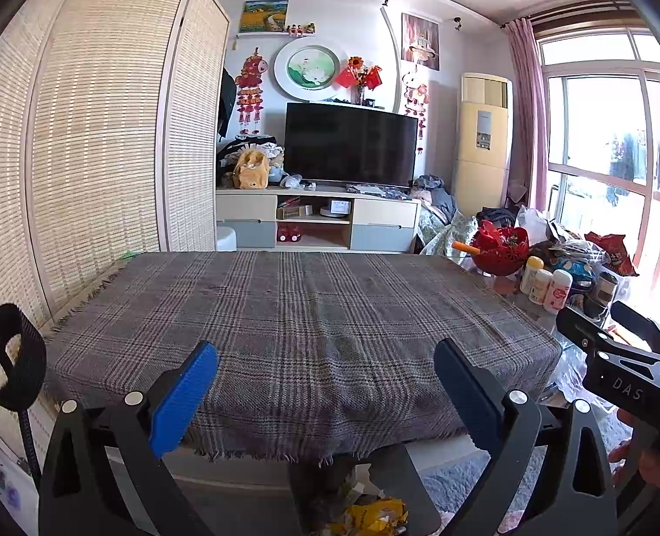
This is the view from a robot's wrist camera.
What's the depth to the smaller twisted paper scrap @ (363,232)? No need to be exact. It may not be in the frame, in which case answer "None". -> None
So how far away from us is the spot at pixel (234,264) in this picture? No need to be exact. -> 0.64 m.
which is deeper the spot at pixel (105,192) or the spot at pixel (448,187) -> The spot at pixel (448,187).
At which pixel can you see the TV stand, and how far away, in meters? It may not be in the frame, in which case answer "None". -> (318,217), 1.82 m
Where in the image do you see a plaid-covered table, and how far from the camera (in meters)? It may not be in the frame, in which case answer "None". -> (301,317), 0.45 m
